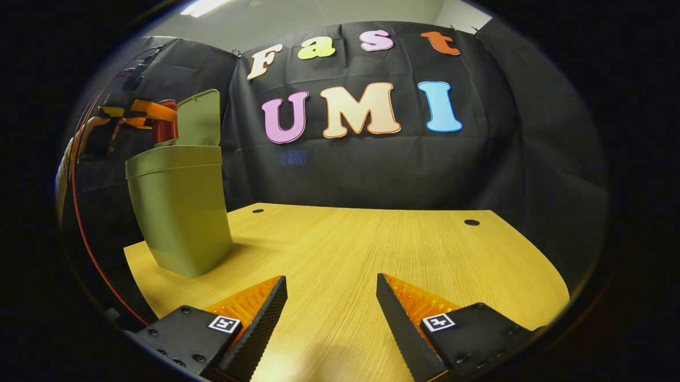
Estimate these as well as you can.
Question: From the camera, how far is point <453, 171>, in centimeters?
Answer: around 69.0 centimeters

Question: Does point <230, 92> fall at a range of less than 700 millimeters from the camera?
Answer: no

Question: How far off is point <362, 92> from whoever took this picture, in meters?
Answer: around 0.772 meters

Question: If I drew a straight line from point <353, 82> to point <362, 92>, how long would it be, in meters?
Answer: around 0.082 meters

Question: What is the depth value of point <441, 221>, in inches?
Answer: around 22.0 inches

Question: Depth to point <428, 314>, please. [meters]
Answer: around 0.076 meters

